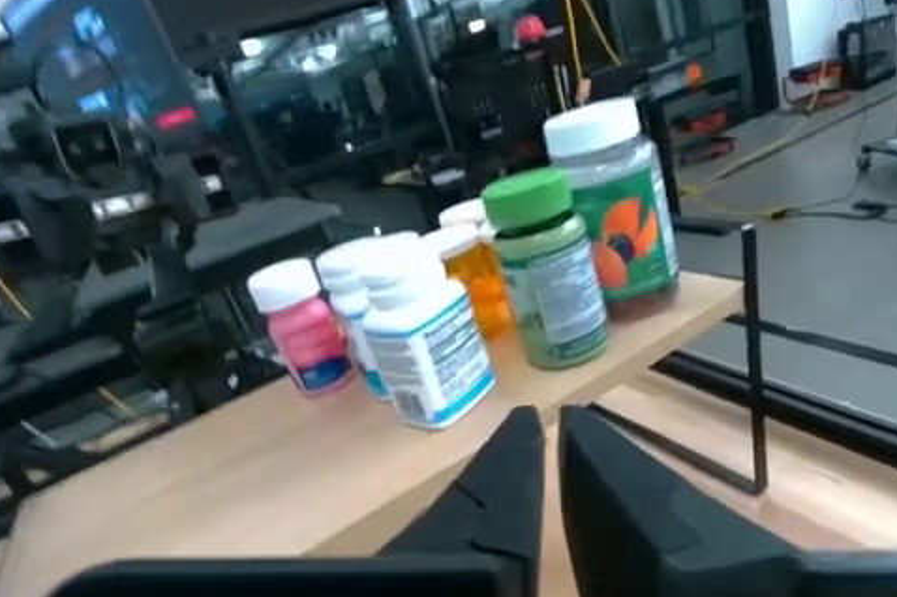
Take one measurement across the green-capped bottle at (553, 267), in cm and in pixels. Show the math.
Real span ≈ 4.4 cm
Opposite edges: (508, 281), (591, 257)
Apparent span = √((591 - 508)² + (281 - 257)²) = 86 px
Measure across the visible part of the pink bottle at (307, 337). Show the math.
Real span ≈ 8.5 cm
Opposite edges: (274, 263), (331, 390)
Apparent span = √((331 - 274)² + (390 - 263)²) = 139 px
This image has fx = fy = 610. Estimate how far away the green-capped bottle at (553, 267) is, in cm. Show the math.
Depth = focal length · real span / apparent span = 610 · 4.4 / 86 = 31.2 cm
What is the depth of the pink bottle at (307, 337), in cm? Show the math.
Depth = focal length · real span / apparent span = 610 · 8.5 / 139 = 37.3 cm
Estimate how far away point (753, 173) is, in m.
3.83
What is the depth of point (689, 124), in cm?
438.6
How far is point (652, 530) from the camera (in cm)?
6.3
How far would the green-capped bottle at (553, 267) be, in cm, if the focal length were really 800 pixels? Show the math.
Depth = focal length · real span / apparent span = 800 · 4.4 / 86 = 40.9 cm
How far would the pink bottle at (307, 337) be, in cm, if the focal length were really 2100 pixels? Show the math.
Depth = focal length · real span / apparent span = 2100 · 8.5 / 139 = 128.4 cm
